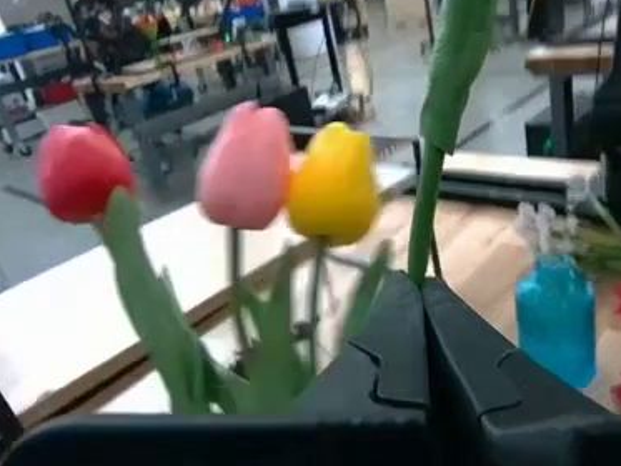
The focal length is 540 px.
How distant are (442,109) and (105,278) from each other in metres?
0.44

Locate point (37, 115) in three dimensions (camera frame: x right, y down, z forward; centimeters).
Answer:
(-249.8, -109.1, 523.2)

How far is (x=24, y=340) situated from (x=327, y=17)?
4.27 metres

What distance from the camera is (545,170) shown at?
2.614 ft

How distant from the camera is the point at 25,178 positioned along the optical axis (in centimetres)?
461.5

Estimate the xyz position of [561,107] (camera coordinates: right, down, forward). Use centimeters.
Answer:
(81.3, -40.7, 164.6)

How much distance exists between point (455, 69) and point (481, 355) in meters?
0.05

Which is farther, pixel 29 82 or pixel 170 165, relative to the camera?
pixel 29 82

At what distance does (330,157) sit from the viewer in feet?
0.64

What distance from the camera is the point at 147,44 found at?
11.942 ft

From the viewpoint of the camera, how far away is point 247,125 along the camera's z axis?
195mm

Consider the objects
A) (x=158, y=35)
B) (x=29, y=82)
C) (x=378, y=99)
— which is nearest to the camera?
(x=158, y=35)

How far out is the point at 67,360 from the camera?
0.38 metres

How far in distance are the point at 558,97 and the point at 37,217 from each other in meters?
3.44

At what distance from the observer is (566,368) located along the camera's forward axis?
16.84 inches

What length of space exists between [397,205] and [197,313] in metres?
0.49

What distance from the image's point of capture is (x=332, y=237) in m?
0.20

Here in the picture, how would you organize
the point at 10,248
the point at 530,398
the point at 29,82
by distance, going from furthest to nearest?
the point at 29,82 → the point at 10,248 → the point at 530,398

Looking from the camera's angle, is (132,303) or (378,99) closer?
(132,303)

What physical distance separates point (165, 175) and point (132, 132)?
0.45 metres

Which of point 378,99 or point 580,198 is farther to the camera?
point 378,99

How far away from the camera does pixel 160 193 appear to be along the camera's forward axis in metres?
3.60

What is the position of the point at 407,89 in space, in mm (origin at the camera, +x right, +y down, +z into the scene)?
(829, -1231, 4501)
